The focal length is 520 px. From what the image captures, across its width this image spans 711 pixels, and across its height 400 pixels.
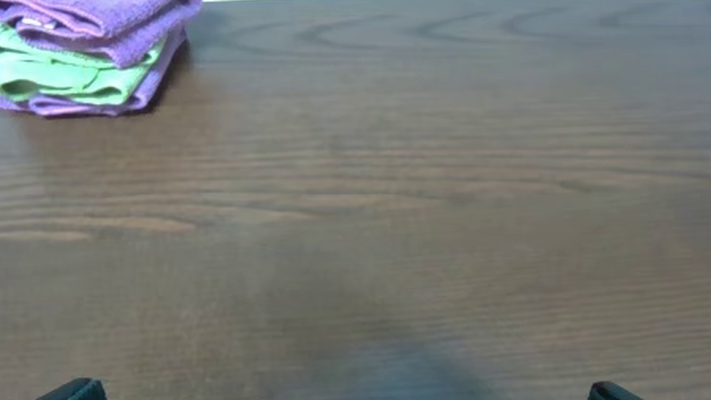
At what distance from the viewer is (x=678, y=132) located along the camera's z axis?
40.2cm

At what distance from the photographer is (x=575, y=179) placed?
35.6cm

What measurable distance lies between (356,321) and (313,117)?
19.0 cm

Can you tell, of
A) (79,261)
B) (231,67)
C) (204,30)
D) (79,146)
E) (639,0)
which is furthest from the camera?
(639,0)

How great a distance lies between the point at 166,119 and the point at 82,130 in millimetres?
62

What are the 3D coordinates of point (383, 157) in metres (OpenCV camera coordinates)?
(0.019, -0.030, 0.369)

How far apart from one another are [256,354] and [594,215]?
22.6 cm

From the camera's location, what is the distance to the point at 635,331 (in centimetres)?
26.6

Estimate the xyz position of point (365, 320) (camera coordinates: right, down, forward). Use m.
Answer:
(0.005, 0.063, 0.268)

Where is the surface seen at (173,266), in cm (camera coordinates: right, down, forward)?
(-10.5, 3.8, 29.1)

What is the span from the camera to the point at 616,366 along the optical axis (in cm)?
25.1

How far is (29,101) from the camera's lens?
1.252 feet

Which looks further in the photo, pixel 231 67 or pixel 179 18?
pixel 231 67

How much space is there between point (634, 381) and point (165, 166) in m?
0.309

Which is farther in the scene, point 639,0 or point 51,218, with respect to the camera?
point 639,0

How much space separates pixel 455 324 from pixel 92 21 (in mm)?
312

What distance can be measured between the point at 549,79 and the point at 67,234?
1.294ft

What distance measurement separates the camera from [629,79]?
1.501ft

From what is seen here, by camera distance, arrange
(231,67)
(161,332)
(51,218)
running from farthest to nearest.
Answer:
(231,67) > (51,218) > (161,332)

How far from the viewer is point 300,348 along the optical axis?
254 mm

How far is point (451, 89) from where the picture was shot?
438 mm

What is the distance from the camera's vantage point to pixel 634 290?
287 millimetres

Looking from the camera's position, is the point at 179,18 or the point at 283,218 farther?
the point at 179,18
